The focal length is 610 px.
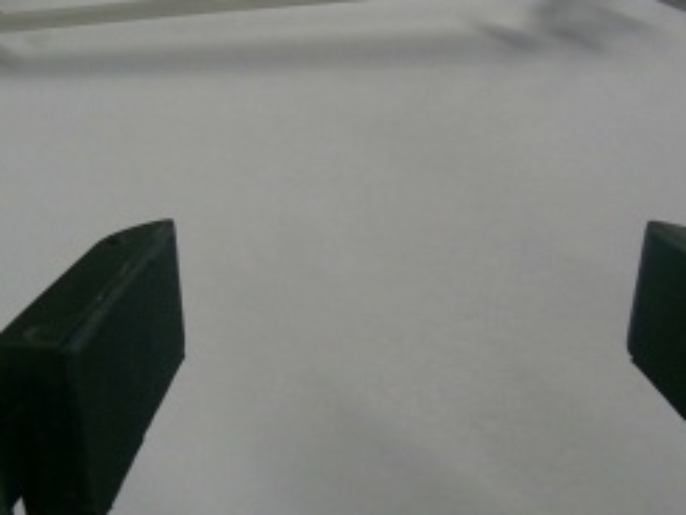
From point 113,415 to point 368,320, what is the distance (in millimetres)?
125

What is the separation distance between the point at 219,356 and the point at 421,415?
0.065 metres

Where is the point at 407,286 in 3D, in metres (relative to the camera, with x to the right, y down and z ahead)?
(0.021, 0.009, 0.201)

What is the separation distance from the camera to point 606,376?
182 millimetres

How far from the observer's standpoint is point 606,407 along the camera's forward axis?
0.177 metres

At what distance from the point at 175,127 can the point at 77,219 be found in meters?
0.053

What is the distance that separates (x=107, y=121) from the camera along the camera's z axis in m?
0.250

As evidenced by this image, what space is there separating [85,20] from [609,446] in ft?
0.891

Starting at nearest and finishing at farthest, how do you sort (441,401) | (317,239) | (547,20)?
(441,401), (317,239), (547,20)

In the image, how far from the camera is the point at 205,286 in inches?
8.12

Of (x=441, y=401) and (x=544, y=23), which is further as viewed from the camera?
(x=544, y=23)

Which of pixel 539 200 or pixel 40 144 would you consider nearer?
pixel 539 200

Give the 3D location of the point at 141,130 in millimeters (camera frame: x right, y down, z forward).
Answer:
(-82, -52, 246)

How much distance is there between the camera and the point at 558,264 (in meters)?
0.202

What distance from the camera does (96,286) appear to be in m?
0.078

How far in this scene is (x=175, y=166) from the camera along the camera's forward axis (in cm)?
23.5

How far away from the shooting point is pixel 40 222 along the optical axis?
0.738ft
